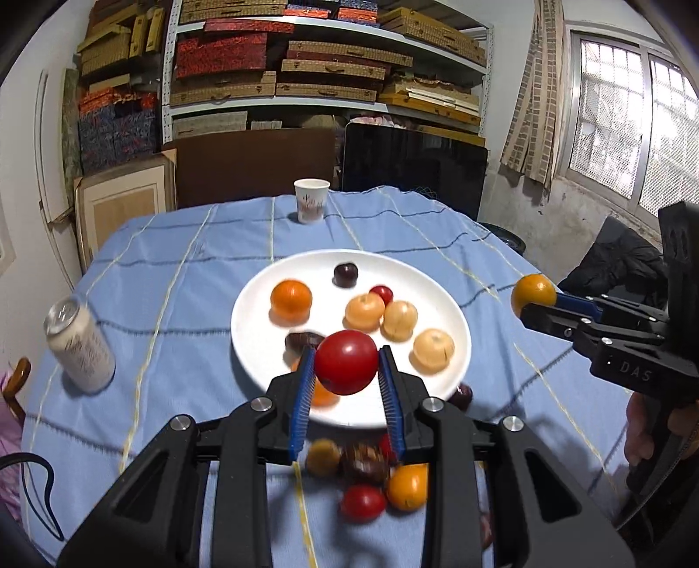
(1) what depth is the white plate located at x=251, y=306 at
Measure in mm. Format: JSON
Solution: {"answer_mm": 286}
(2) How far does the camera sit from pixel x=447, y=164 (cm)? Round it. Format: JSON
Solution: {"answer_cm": 142}
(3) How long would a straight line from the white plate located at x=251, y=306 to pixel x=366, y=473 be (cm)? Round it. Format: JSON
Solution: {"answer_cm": 21}
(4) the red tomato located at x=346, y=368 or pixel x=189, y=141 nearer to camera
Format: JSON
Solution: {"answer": "red tomato located at x=346, y=368"}
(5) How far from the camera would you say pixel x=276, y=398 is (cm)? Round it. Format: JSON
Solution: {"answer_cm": 8}
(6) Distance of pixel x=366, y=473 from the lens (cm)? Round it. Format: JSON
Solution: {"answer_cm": 15}
